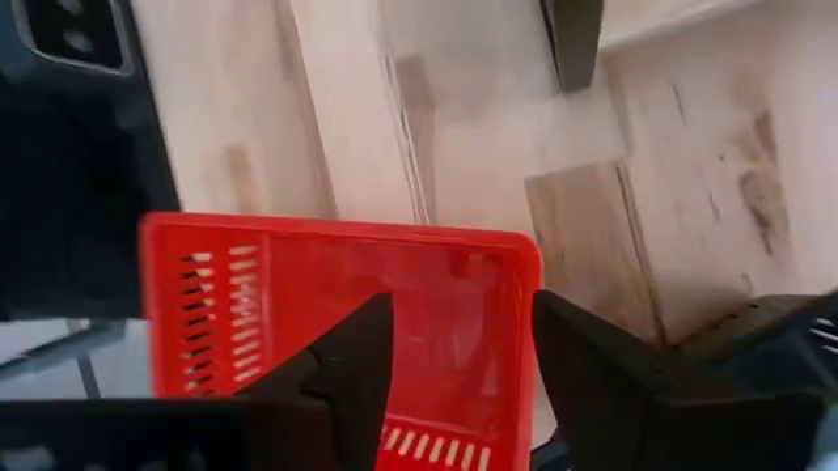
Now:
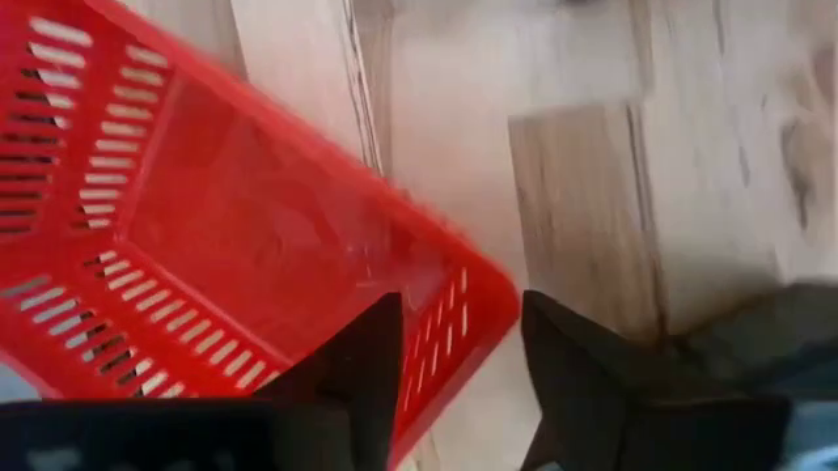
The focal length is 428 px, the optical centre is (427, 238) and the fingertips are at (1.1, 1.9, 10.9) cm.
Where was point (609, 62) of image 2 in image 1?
[598, 133]
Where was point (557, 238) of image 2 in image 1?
[569, 272]
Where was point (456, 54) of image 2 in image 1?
[482, 134]
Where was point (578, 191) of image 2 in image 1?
[583, 232]
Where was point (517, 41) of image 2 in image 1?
[527, 123]
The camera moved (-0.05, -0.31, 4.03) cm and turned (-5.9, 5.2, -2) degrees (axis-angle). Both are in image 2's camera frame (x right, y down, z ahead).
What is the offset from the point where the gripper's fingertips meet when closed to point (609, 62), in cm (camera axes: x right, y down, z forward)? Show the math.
In image 1: (598, 133)
Lens distortion: small
Without the rotation = (598, 133) rotated by (5.9, -5.2, 2) degrees = (563, 95)
Disparity in x = 563 - 609 = -46 px
Pixels from centre = 563 - 427 = 136 px
Depth = (focal length · move right - pixels from centre · move ahead) / disparity = (428 · (-0.05) - 136 · 4.03) / (-46) = (-21.4 - 548.08) / (-46) = -569.48 / (-46) = 12.4 cm
Right of the camera = (x - centre x) · depth / focal length = (609 - 427) · 12.4 / 428 = 5.3 cm
Down from the camera = (y - centre y) · depth / focal length = (62 - 238) · 12.4 / 428 = -5.1 cm
Offset = (right, down, depth) - fingertips = (5.3, -5.1, 12.4) - (1.1, 1.9, 10.9) = (4.2, -7.0, 1.5) cm
Between the fingers? no
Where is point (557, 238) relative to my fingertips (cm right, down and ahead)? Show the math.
In image 1: (569, 272)
Lens distortion: small
Without the rotation = (569, 272) rotated by (5.9, -5.2, 2) degrees = (526, 232)
Disparity in x = 526 - 557 = -31 px
Pixels from centre = 526 - 427 = 99 px
Depth = (focal length · move right - pixels from centre · move ahead) / disparity = (428 · (-0.05) - 99 · 4.03) / (-31) = (-21.4 - 398.97) / (-31) = -420.37 / (-31) = 13.6 cm
Right of the camera = (x - centre x) · depth / focal length = (557 - 427) · 13.6 / 428 = 4.1 cm
Down from the camera = (y - centre y) · depth / focal length = (238 - 238) · 13.6 / 428 = 0.0 cm
Offset = (right, down, depth) - fingertips = (4.1, 0.0, 13.6) - (1.1, 1.9, 10.9) = (3.0, -1.9, 2.7) cm
Between the fingers? no
